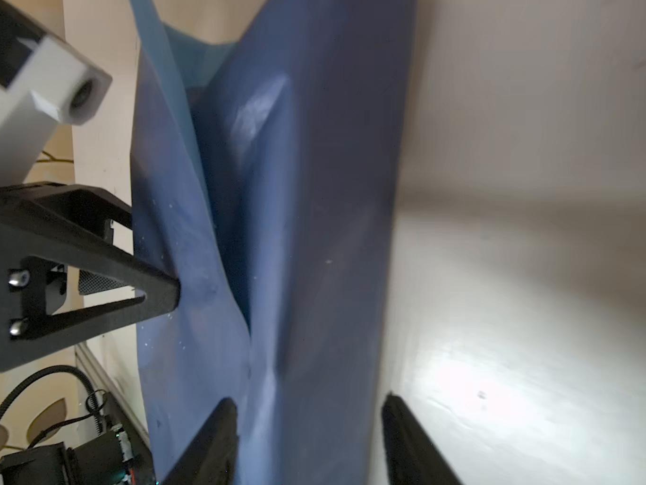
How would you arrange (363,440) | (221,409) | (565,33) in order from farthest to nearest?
1. (363,440)
2. (565,33)
3. (221,409)

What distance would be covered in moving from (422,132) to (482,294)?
6.8cm

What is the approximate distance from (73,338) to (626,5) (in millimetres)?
244

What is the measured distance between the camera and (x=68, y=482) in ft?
1.259

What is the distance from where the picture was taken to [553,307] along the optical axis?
0.399 ft

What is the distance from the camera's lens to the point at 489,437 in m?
0.140

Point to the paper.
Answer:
(288, 204)

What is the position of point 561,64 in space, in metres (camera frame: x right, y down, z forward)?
(0.080, -0.056, 0.111)

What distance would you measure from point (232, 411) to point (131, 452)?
48.3 cm

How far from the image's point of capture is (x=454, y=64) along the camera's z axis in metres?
0.130

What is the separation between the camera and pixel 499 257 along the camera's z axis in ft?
0.426

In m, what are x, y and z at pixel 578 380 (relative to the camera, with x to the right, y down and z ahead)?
(0.091, 0.046, 0.120)

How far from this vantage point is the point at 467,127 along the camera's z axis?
0.426 ft

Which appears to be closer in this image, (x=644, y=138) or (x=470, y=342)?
(x=644, y=138)

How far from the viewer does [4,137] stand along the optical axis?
5.76 inches

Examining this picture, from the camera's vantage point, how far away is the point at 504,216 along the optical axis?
0.127 m

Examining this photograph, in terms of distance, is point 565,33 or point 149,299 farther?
point 149,299

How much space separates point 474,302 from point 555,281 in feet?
0.094
